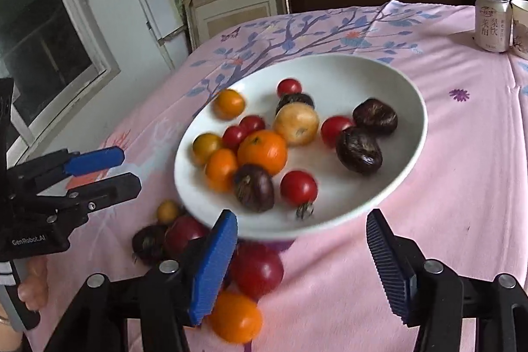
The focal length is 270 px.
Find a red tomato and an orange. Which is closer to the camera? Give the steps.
Red tomato: at (297, 187), depth ≈ 20.0 cm
Orange: at (263, 147), depth ≈ 22.8 cm
Comparison: 20.0 < 22.8
Closer: red tomato
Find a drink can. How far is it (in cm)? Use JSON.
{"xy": [492, 9], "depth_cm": 28.6}
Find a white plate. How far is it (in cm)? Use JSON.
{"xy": [338, 81], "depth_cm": 32.5}
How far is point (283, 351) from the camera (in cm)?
14.0
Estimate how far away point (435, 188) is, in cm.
20.3
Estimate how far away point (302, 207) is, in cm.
19.8
